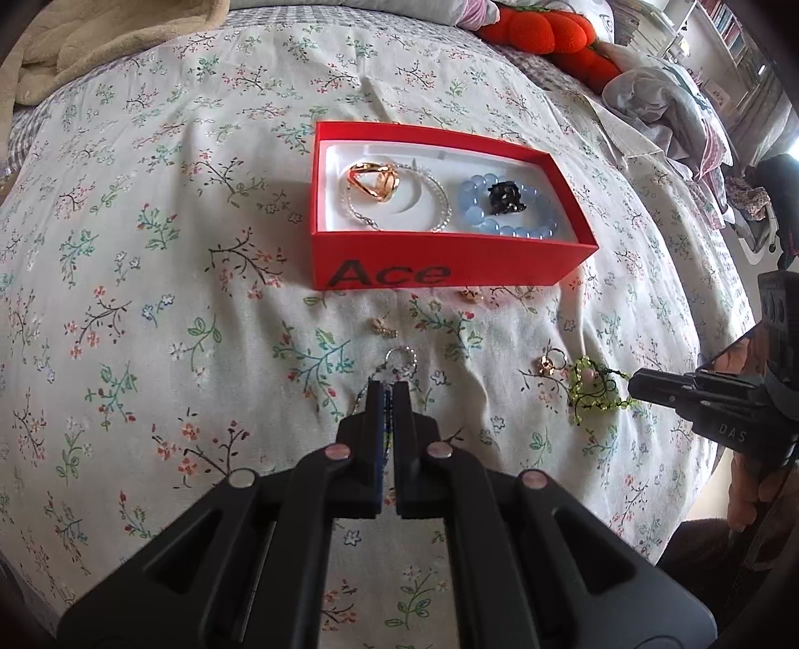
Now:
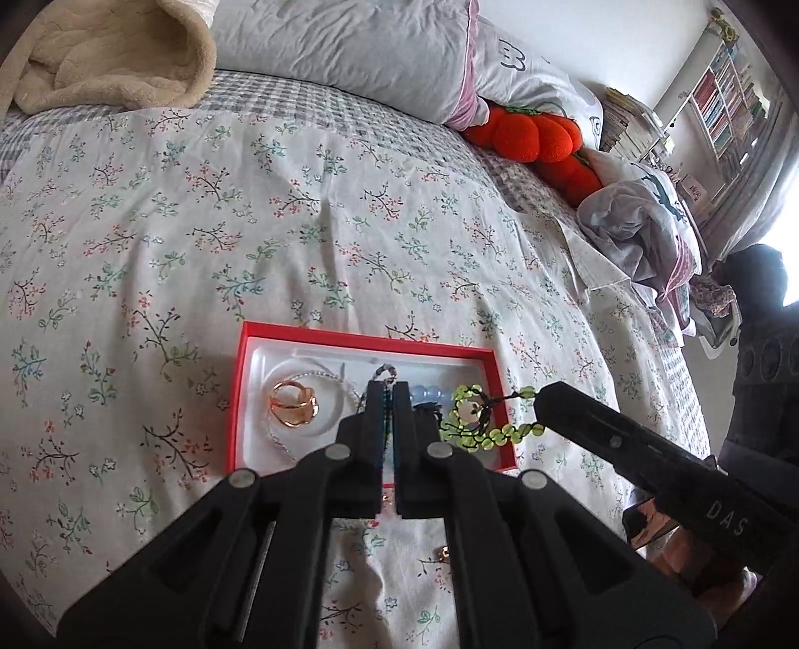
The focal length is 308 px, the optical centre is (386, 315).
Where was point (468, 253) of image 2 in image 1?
[506, 115]
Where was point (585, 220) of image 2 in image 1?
[611, 103]
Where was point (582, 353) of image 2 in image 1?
[630, 205]
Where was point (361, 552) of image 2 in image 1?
[459, 354]
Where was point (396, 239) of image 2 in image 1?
[436, 101]
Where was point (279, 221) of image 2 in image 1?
[324, 95]
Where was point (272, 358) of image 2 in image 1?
[346, 156]
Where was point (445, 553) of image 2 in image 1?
[544, 364]
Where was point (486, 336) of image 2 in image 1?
hidden
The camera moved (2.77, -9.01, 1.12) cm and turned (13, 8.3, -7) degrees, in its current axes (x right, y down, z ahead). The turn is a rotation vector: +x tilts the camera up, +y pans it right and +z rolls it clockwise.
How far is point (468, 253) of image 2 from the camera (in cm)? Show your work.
Match in image 1: (506, 115)
Lens distortion: too large to triangulate
Estimated depth ≈ 40.4 cm
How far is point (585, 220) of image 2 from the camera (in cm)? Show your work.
Match in image 1: (611, 103)
Lens distortion: too large to triangulate
Estimated depth ≈ 60.0 cm
